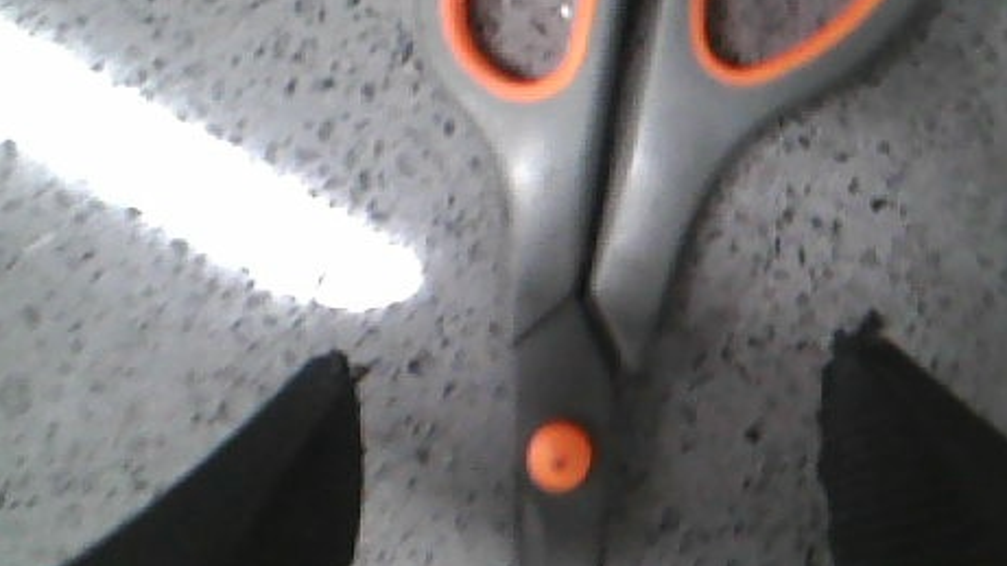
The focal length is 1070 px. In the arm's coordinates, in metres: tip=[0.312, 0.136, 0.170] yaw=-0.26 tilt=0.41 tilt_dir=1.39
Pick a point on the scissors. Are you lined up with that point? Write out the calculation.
Scissors: pixel (603, 206)
Going straight down, the gripper lands at: (614, 355)
Offset right in the picture ≈ -0.001 m
Offset up in the picture ≈ 0.023 m
Picture right, in the arm's axes = (cos(yaw), sin(yaw)) = (cos(-0.26), sin(-0.26)) = (0.966, -0.257)
Picture up, in the arm's axes = (-sin(yaw), cos(yaw)) = (0.257, 0.966)
Move = offset right × picture right + offset up × picture up = -0.001 × (0.966, -0.257) + 0.023 × (0.257, 0.966) = (0.005, 0.022) m
Goal = tip + move = (0.312, 0.136) + (0.005, 0.022) = (0.317, 0.158) m
Distance to move = √(0.005² + 0.022²) = 0.023 m
Lined up (within 0.02 m)? 0.023 ≥ 0.02, so no
